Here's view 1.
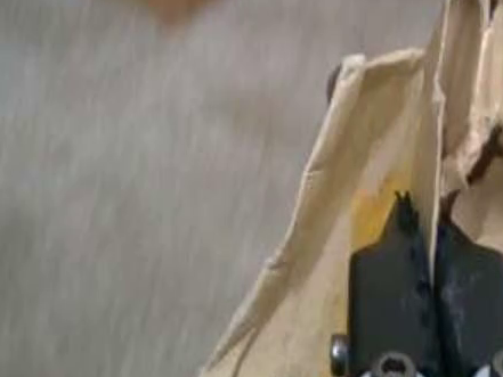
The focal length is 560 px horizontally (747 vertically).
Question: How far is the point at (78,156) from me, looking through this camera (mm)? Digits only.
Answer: 494

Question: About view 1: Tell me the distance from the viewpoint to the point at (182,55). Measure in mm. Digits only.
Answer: 614

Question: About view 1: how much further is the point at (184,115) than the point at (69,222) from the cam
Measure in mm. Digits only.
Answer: 98

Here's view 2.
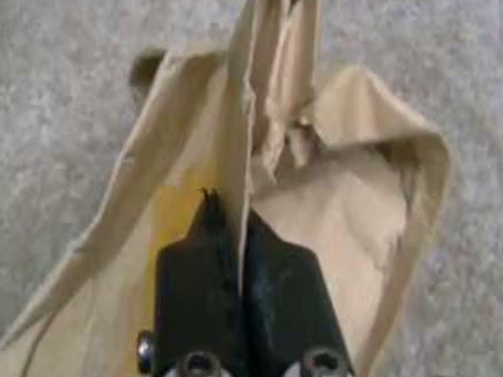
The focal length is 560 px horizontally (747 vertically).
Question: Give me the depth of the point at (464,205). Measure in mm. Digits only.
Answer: 212

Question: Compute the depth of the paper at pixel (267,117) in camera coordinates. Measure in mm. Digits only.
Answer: 163

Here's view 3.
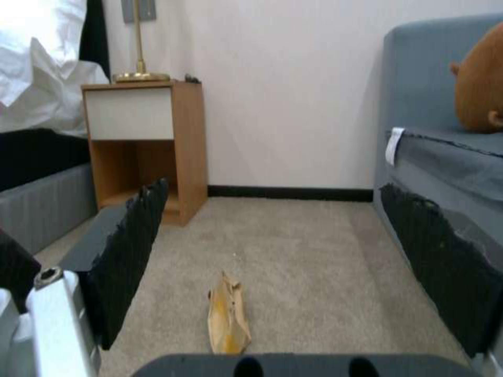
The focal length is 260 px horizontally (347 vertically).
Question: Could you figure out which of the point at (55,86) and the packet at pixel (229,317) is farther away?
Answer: point at (55,86)

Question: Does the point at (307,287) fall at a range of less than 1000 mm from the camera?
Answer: yep

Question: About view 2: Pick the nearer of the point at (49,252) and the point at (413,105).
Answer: point at (49,252)

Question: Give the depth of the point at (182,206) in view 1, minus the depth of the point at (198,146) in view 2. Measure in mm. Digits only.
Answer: 288

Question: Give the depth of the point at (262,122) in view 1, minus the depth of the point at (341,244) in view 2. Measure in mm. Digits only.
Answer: 356

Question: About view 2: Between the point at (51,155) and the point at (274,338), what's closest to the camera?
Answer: point at (274,338)

